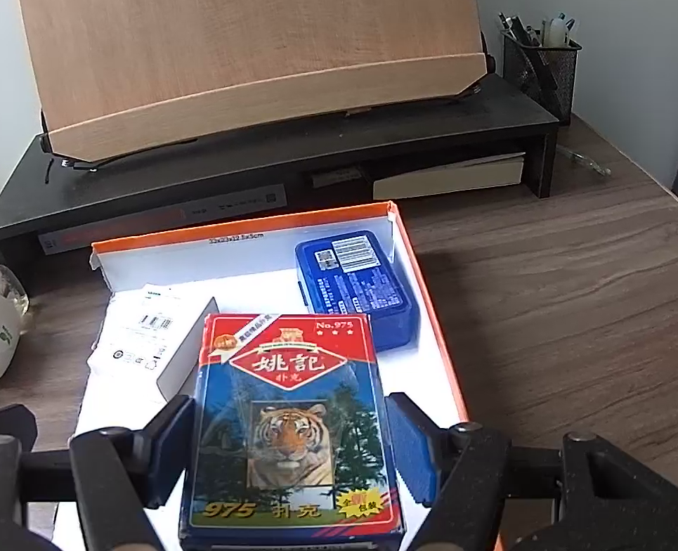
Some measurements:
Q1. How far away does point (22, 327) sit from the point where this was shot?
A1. Estimated at 37.4 centimeters.

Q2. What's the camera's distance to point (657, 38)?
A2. Roughly 60.5 centimeters from the viewpoint.

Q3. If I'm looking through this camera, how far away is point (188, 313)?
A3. Roughly 33.2 centimeters.

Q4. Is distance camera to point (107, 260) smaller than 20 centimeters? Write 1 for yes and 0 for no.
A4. 0

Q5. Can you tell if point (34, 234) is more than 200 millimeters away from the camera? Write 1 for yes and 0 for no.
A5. 1

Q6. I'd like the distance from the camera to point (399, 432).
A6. 12.3 centimeters or so.

